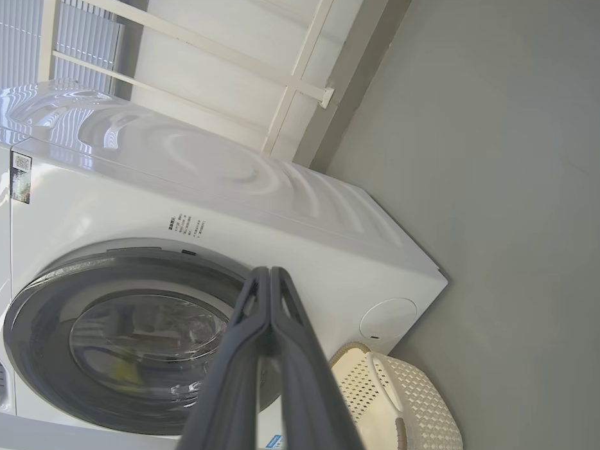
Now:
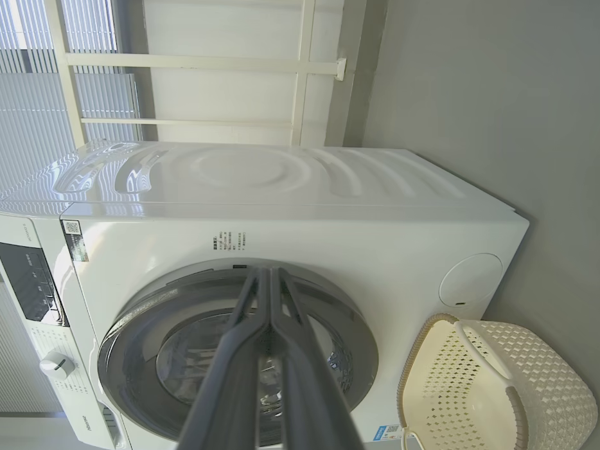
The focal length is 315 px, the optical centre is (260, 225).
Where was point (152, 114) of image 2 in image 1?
[131, 73]
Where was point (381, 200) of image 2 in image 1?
[334, 227]
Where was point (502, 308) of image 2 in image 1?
[407, 350]
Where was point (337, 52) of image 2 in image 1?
[327, 81]
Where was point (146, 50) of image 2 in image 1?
[145, 6]
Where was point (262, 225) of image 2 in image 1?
[222, 219]
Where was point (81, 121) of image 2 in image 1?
[53, 53]
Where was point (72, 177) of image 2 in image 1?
[31, 110]
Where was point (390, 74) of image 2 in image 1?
[369, 117]
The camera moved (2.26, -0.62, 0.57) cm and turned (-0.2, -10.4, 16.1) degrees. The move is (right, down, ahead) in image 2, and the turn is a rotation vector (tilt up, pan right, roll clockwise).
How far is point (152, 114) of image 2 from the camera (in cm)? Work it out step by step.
Same point in image 1: (131, 73)
Lens distortion: small
With the camera's turn undone = (131, 73) rotated by (0.2, 10.4, -16.1) degrees = (159, 113)
Disparity in x = 159 − 152 = 7 px, too small to triangulate
Depth ≈ 119.1 cm
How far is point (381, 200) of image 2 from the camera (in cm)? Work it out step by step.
Same point in image 1: (334, 227)
Lens distortion: small
With the camera's turn undone = (334, 227) rotated by (0.2, 10.4, -16.1) degrees = (394, 196)
Disparity in x = 394 − 381 = 13 px
Pixels from centre = 394 − 260 = 134 px
Depth = (focal length × move right − pixels from centre × move ahead) ÷ disparity = (315 × 2.26 − 134 × 0.57) ÷ 13 = (711.9 − 76.38) ÷ 13 = 635.52 ÷ 13 = 48.9 cm
